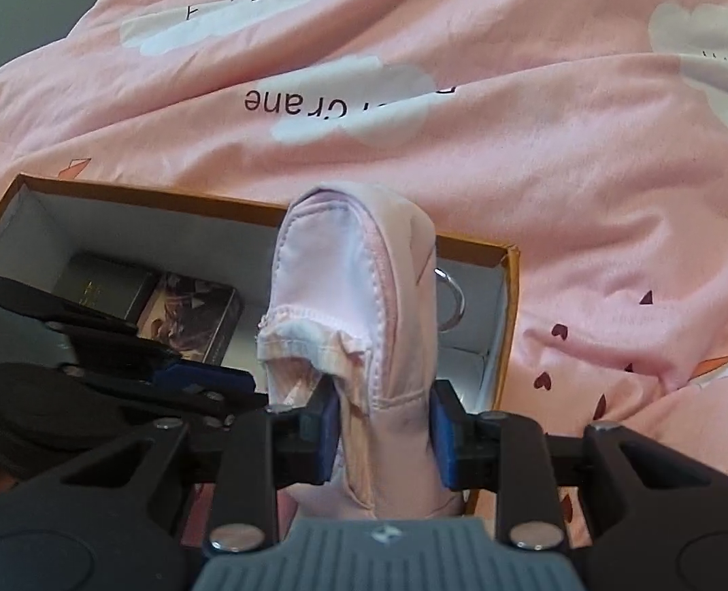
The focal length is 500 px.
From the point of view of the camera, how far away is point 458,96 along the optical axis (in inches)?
12.94

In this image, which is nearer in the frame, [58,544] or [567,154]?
[58,544]

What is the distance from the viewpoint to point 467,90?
12.92 inches

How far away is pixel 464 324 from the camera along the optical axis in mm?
263

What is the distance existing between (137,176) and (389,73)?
0.21 metres

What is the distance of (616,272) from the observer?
0.29 metres

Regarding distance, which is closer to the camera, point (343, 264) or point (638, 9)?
point (343, 264)

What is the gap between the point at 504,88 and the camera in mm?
323

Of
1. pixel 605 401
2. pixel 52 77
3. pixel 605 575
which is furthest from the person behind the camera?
pixel 52 77

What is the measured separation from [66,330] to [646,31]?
45.9 centimetres

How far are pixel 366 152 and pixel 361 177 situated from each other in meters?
0.02

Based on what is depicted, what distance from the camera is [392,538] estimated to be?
5.8cm

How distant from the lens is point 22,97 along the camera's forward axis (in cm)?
41.0

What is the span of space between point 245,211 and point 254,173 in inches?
6.03

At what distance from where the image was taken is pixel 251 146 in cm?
36.6

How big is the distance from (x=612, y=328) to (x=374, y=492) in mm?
210

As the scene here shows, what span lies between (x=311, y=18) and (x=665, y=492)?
41.9 centimetres

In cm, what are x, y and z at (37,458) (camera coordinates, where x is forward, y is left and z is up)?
(12.1, 9.5, -4.8)

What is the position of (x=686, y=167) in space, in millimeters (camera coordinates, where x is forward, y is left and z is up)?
(296, -223, 87)

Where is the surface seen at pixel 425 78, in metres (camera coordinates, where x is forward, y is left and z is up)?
(0.357, -0.045, 0.162)

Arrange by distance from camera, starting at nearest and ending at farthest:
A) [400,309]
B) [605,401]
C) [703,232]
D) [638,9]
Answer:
[400,309], [605,401], [703,232], [638,9]

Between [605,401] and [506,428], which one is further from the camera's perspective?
[605,401]

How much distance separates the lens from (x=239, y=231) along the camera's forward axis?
0.24m
